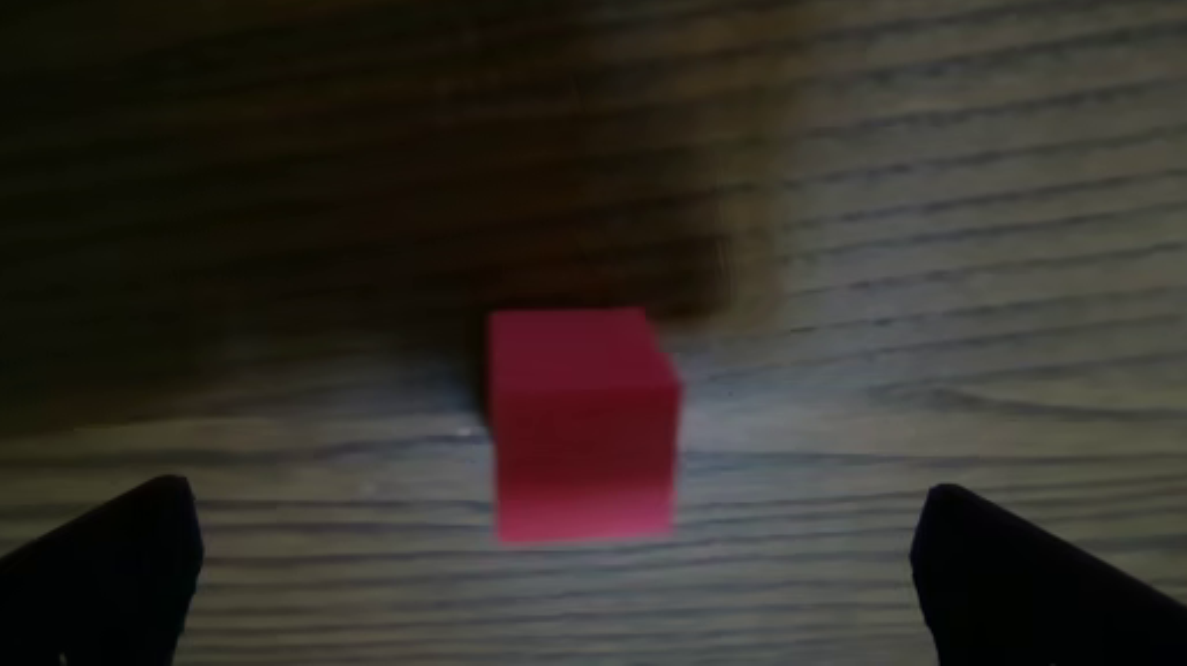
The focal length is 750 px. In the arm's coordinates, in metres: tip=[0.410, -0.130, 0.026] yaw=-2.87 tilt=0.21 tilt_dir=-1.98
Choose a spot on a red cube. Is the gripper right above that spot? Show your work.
Red cube: pixel (584, 422)
Going straight down, the gripper lands at: (544, 497)
Gap right in the image ≈ 0.005 m
Gap up in the image ≈ 0.011 m
Image right, in the arm's axes = (cos(yaw), sin(yaw)) = (cos(-2.87), sin(-2.87)) = (-0.963, -0.268)
Image up, in the arm's axes = (-sin(yaw), cos(yaw)) = (0.268, -0.963)
Move = gap right × image right + gap up × image up = 0.005 × (-0.963, -0.268) + 0.011 × (0.268, -0.963) = (-0.002, -0.012) m
Target = tip + move = (0.410, -0.130) + (-0.002, -0.012) = (0.408, -0.142) m
Length of the move = √((-0.002)² + (-0.012)²) = 0.012 m
Lined up (within 0.02 m)? 0.012 < 0.02, so yes
